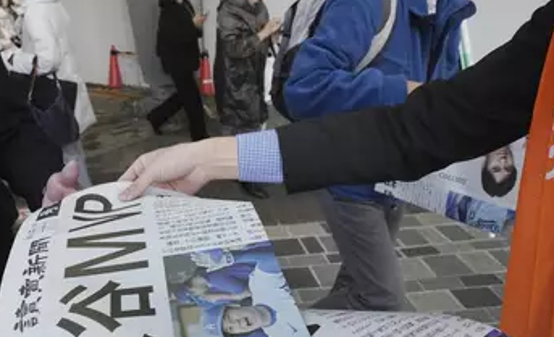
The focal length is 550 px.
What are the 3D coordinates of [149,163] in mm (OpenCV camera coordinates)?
(-229, -9, 961)

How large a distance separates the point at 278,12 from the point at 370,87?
4618mm

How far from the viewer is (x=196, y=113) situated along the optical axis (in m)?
5.41

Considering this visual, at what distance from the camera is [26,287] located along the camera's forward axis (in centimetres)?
73

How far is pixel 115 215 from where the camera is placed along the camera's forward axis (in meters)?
0.89

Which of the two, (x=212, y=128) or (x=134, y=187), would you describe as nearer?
(x=134, y=187)

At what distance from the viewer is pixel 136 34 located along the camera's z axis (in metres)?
7.20

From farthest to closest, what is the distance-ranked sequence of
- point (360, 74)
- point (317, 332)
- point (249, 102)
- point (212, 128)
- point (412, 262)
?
point (212, 128)
point (249, 102)
point (412, 262)
point (360, 74)
point (317, 332)

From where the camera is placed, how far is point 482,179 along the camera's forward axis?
1738 millimetres

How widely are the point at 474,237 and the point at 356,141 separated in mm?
2814

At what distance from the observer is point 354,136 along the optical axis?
1006 mm

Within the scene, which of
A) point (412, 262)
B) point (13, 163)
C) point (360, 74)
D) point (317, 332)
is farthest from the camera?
point (412, 262)

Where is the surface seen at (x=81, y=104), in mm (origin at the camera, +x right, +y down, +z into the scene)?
(-1363, -455, 3691)

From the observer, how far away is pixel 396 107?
3.39 ft

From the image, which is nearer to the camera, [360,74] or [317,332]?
[317,332]

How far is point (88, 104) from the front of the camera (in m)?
3.78

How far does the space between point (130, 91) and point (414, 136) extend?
814 centimetres

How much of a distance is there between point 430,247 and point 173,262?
113 inches

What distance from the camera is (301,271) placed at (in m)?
3.07

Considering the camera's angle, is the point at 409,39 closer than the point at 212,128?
Yes

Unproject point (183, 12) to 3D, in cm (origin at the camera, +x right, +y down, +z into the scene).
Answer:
(-93, -154, 542)

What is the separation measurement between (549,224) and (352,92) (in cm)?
95

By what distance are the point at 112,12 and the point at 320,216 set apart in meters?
6.39
